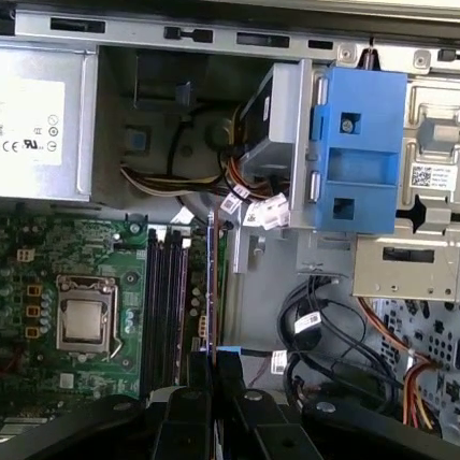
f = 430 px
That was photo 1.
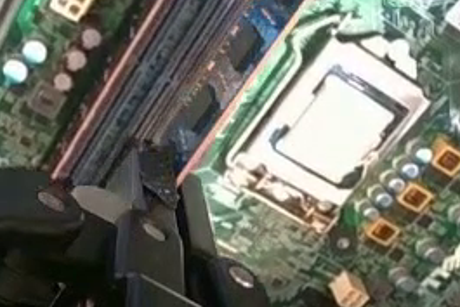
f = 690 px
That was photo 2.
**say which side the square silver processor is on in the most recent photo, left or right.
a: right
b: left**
a

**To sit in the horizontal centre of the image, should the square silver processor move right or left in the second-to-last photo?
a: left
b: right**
b

